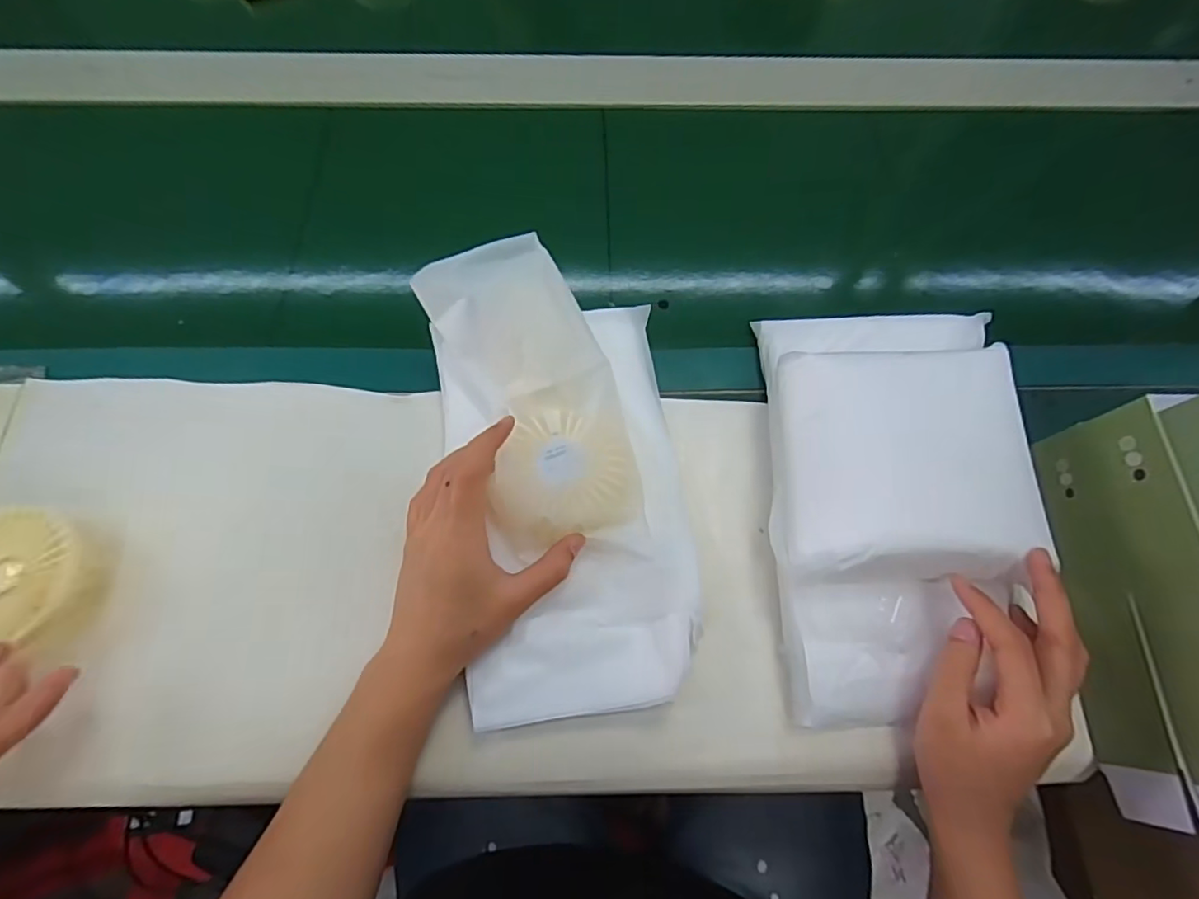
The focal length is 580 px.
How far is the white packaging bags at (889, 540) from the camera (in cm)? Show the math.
Endpoints: (902, 315), (902, 726)
Physical size: about 25.7 cm
Apparent size = 726 - 315 = 411 px
Distance = focal length * physical size / apparent size = 580 * 25.7 / 411 = 36.3 cm
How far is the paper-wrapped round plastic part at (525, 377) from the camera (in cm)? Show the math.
Endpoints: (487, 243), (589, 536)
Physical size: about 20.1 cm
Apparent size = sqrt((589 - 487)^2 + (536 - 243)^2) = 310 px
Distance = focal length * physical size / apparent size = 580 * 20.1 / 310 = 37.6 cm
